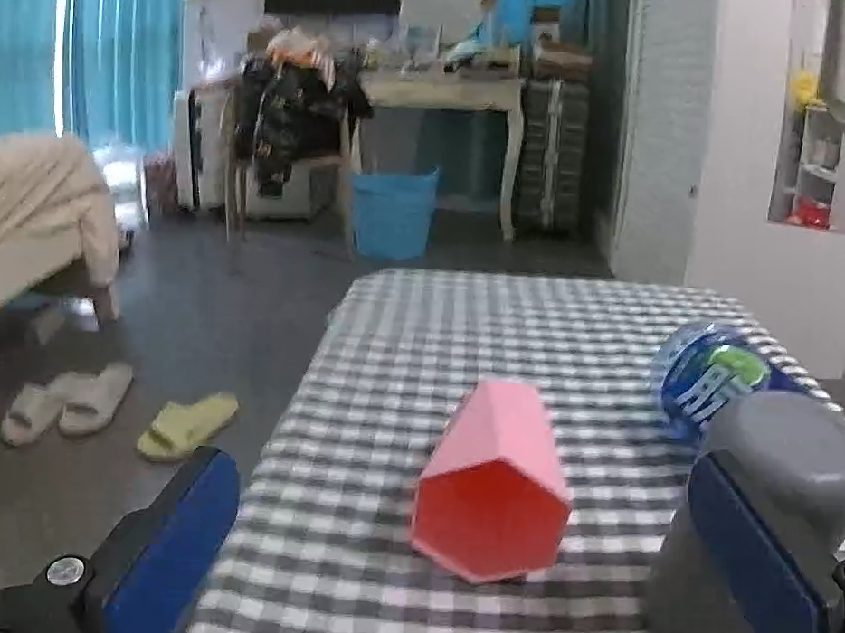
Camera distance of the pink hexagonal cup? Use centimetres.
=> 21.1 centimeters.
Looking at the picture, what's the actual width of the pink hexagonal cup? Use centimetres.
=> 5.9 centimeters.
